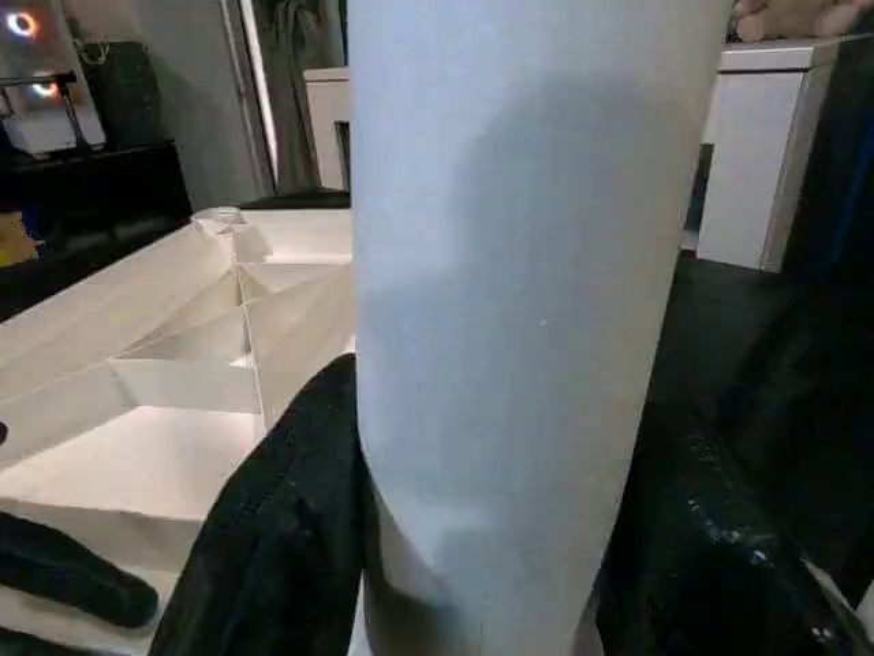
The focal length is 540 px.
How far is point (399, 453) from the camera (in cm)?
6.9
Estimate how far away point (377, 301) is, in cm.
6.4
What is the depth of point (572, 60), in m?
0.047
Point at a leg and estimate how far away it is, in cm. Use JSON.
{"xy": [519, 274], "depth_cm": 5.5}
